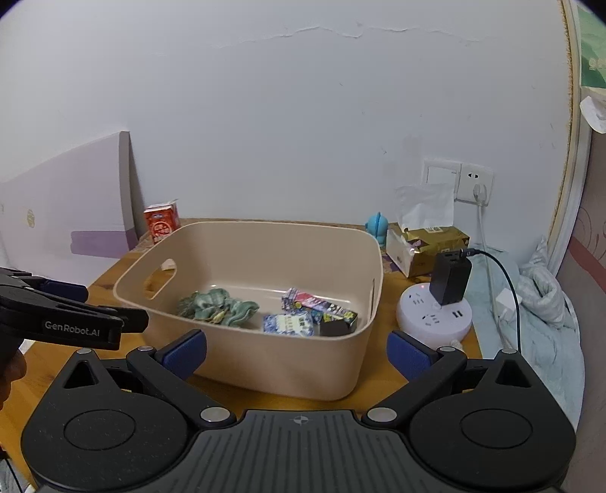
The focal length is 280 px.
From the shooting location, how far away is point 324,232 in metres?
0.378

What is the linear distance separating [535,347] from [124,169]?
1.068 m

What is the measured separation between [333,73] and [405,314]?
485mm

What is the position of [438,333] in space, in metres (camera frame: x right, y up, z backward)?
(0.173, -0.082, -0.316)

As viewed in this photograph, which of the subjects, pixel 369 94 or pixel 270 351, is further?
pixel 369 94

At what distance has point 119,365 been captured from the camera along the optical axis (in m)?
0.077

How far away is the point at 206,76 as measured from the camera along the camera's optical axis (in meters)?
0.532

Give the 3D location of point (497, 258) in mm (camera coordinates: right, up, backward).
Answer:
(464, 20, -547)

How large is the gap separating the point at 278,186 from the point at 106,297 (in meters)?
0.453

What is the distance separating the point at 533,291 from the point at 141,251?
2.872 feet

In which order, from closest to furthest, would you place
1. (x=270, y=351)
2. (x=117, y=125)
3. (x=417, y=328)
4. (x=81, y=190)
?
(x=270, y=351), (x=417, y=328), (x=117, y=125), (x=81, y=190)

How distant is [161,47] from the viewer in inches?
19.59

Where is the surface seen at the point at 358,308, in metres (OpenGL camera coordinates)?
(0.083, -0.059, -0.392)

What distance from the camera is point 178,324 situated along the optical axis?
0.236 meters

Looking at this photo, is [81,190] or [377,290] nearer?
[377,290]

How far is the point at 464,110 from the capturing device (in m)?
0.454

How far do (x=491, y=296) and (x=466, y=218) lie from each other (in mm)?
199

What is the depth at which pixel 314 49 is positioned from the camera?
1.517 feet

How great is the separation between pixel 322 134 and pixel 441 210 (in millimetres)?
294

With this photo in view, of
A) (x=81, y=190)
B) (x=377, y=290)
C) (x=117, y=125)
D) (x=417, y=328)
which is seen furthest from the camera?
(x=81, y=190)

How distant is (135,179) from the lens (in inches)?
28.59

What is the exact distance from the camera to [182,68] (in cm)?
52.7
